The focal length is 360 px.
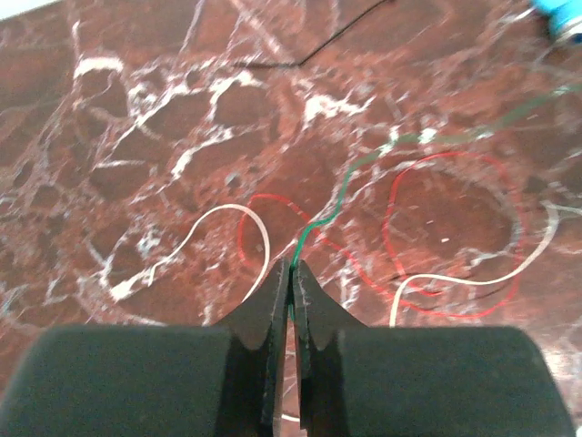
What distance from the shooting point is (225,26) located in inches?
18.00

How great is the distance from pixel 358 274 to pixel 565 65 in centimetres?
35.8

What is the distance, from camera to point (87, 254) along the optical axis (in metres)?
0.395

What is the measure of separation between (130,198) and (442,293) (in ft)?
1.180

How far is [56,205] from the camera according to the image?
41.0cm

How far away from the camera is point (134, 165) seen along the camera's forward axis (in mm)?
418

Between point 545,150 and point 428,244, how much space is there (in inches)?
6.94

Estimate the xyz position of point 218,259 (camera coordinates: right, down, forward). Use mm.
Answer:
(-80, 44, 387)

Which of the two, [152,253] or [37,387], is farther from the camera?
[152,253]

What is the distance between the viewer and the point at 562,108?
41.1cm

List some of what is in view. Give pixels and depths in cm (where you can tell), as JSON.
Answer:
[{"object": "white wire", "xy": [260, 224]}, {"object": "green wire", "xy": [363, 161]}, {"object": "looping red wire", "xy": [454, 154]}, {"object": "thin black strip", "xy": [300, 63], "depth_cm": 44.0}]

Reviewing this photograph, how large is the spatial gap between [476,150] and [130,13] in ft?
1.550

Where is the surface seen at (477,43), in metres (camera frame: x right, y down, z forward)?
(0.230, -0.218, 0.436)

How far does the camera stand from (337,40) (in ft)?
1.462

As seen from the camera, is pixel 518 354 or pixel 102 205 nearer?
pixel 518 354

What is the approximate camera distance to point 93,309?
0.381 m

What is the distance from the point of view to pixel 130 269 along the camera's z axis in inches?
15.32

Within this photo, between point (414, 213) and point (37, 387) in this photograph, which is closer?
point (37, 387)
